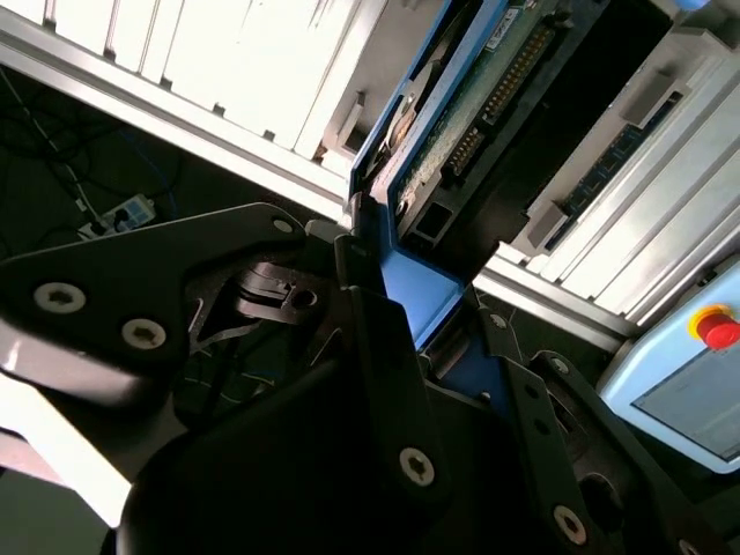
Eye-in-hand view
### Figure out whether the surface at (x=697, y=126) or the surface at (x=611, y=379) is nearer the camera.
surface at (x=697, y=126)

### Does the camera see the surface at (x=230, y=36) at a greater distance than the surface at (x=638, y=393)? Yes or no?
No

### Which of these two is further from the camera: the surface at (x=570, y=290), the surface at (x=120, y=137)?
surface at (x=120, y=137)

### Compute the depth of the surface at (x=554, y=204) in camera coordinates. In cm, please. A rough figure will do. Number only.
36

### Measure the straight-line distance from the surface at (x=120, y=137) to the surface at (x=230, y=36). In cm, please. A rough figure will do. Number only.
105

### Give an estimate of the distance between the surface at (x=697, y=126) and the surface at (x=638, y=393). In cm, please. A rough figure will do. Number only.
25

